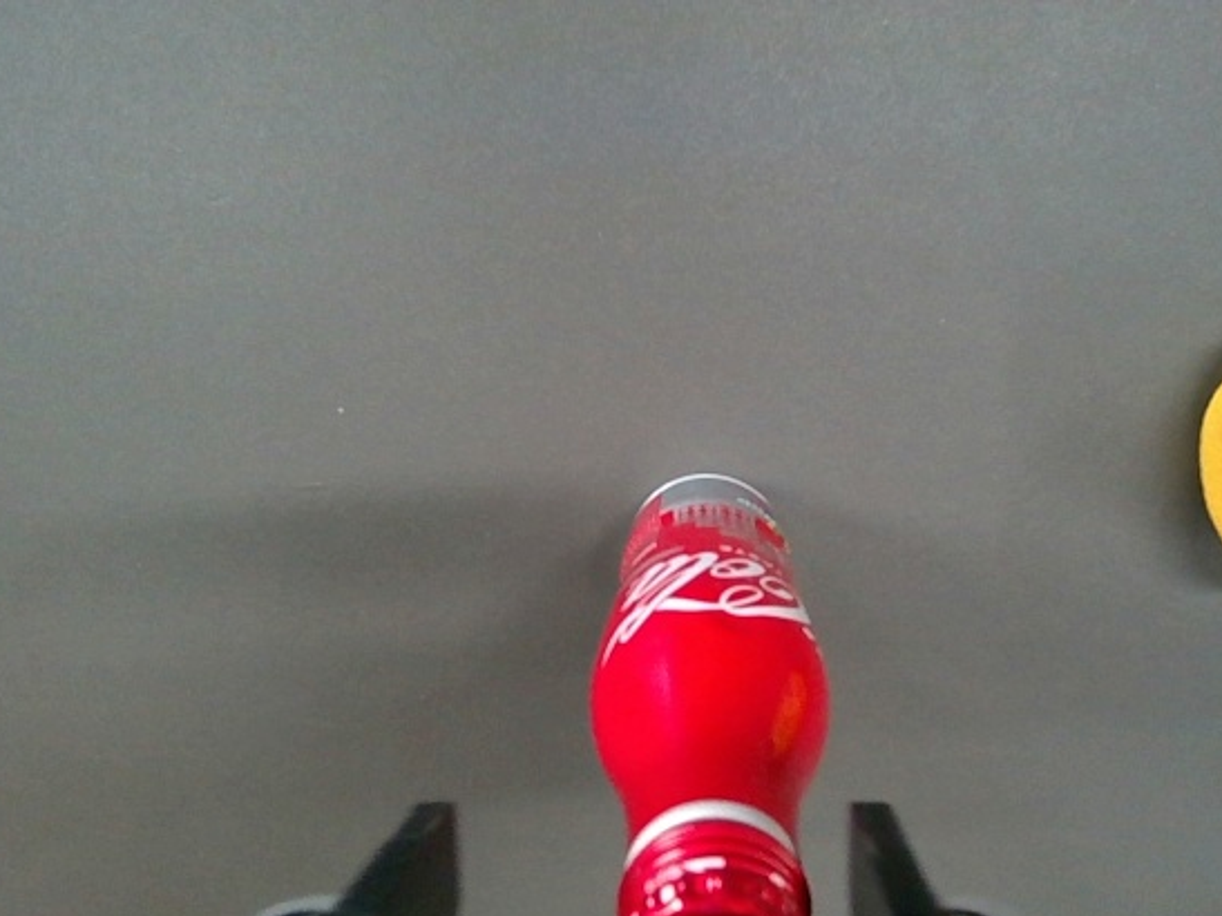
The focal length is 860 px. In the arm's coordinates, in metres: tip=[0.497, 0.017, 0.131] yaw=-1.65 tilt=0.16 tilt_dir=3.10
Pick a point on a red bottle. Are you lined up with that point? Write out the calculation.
Red bottle: at (709, 682)
Where the gripper would land: (641, 833)
Gap right in the picture ≈ 0.013 m
Gap up in the picture ≈ 0.024 m
Picture right, in the arm's axes = (cos(yaw), sin(yaw)) = (cos(-1.65), sin(-1.65)) = (-0.079, -0.997)
Picture up, in the arm's axes = (-sin(yaw), cos(yaw)) = (0.997, -0.079)
Move = gap right × picture right + gap up × picture up = 0.013 × (-0.079, -0.997) + 0.024 × (0.997, -0.079) = (0.023, -0.015) m
Goal = tip + move = (0.497, 0.017) + (0.023, -0.015) = (0.520, 0.002) m
Length of the move = √(0.023² + (-0.015)²) = 0.027 m
Lined up (within 0.02 m)? 0.027 ≥ 0.02, so no
